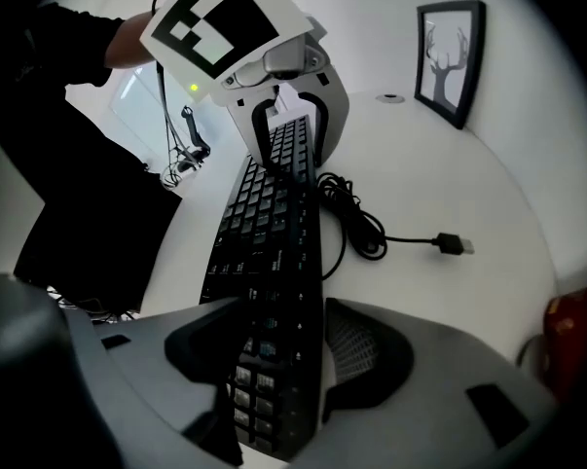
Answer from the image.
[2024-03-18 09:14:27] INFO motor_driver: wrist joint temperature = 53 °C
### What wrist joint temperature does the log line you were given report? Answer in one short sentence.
The wrist joint temperature is 53 °C.

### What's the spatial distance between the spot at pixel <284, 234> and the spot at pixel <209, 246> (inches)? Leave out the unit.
5.1

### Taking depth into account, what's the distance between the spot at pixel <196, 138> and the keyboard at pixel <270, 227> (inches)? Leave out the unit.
103.0

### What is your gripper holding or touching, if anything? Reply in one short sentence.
My gripper's fingers are around the near end of a black keyboard.

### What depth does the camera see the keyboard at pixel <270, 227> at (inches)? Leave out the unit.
4.7

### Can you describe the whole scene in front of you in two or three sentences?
A black keyboard lies across a white tabletop, with its coiled cable and plug beside it. A second gripper with a black-and-white marker is at the far end of the keyboard, and a framed picture of an antlered deer stands at the back. Someone in dark clothes is on the left.

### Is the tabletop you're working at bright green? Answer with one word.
No

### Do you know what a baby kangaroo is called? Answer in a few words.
A joey

